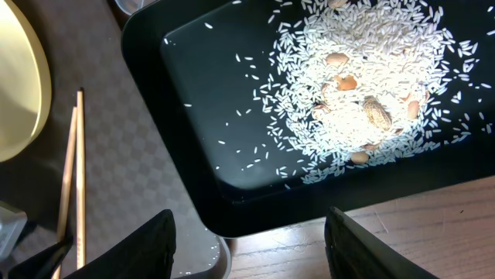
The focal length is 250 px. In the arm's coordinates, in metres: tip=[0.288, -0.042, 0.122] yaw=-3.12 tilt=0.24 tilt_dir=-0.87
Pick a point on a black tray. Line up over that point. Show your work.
Black tray: at (246, 204)
Spot straight below the gripper: (268, 142)
Offset right in the image: about -0.018 m
Offset up in the image: about -0.063 m
Image right, in the arm's axes = (cos(yaw), sin(yaw)) = (cos(-3.12), sin(-3.12)) = (-1.000, -0.022)
Image up, in the arm's axes = (-sin(yaw), cos(yaw)) = (0.022, -1.000)
Move = offset right * image right + offset up * image up = -0.018 * (-1.000, -0.022) + (-0.063) * (0.022, -1.000) = (0.017, 0.063) m
Target = tip + move = (0.288, -0.042) + (0.017, 0.063) = (0.305, 0.021) m
Length of the move = sqrt(0.017^2 + 0.063^2) = 0.065 m
Lined up already (within 0.02 m)? 0.065 >= 0.02, so no
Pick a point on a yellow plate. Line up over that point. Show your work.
Yellow plate: at (25, 73)
Spot straight below the gripper: (268, 142)
Offset right in the image: about -0.240 m
Offset up in the image: about 0.057 m
Image right, in the arm's axes = (cos(yaw), sin(yaw)) = (cos(-3.12), sin(-3.12)) = (-1.000, -0.022)
Image up, in the arm's axes = (-sin(yaw), cos(yaw)) = (0.022, -1.000)
Move = offset right * image right + offset up * image up = -0.240 * (-1.000, -0.022) + 0.057 * (0.022, -1.000) = (0.241, -0.052) m
Target = tip + move = (0.288, -0.042) + (0.241, -0.052) = (0.529, -0.094) m
Length of the move = sqrt(0.241^2 + (-0.052)^2) = 0.247 m
Lined up already (within 0.02 m)? 0.247 >= 0.02, so no
